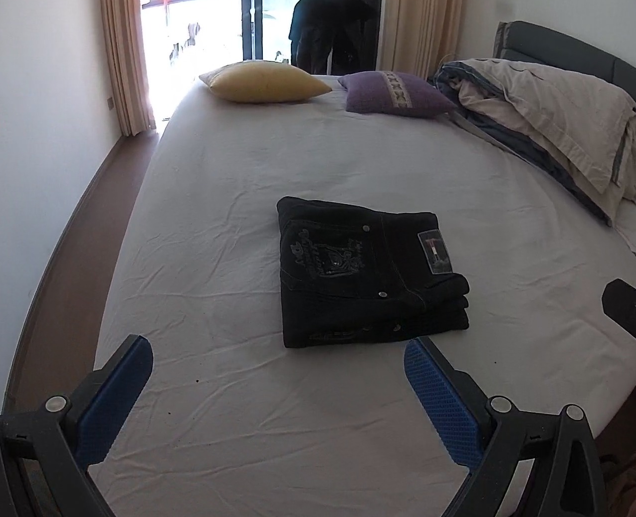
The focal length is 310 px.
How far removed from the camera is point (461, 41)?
2.54 meters

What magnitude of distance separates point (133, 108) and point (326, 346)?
2843mm

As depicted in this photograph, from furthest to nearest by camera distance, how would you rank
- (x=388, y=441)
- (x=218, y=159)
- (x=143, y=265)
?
1. (x=218, y=159)
2. (x=143, y=265)
3. (x=388, y=441)

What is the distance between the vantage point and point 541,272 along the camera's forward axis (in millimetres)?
600

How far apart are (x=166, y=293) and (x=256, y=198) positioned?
0.957ft

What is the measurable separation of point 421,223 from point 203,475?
21.23 inches

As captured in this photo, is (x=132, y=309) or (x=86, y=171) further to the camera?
(x=86, y=171)

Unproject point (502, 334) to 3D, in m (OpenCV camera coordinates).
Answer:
(0.334, 0.134, 0.474)

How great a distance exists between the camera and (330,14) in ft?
6.37

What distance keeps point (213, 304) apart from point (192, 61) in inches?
148.42

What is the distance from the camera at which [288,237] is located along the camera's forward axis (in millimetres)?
496

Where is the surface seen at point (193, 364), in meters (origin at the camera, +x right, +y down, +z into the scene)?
(-0.167, 0.146, 0.381)

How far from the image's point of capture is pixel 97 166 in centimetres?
191.5

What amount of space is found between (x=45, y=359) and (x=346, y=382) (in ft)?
4.85

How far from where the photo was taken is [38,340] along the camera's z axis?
102.9 centimetres

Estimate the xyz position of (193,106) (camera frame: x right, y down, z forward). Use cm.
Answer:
(-45.6, -57.9, 100.1)

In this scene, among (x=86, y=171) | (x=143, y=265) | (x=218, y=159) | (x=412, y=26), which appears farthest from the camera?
(x=412, y=26)

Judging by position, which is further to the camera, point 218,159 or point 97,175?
point 97,175

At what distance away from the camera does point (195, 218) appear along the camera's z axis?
58.6cm

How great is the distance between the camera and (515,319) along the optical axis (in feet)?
1.64

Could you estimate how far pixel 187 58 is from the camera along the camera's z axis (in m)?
2.94

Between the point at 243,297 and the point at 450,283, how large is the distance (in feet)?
1.08

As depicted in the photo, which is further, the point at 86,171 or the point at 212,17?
the point at 212,17
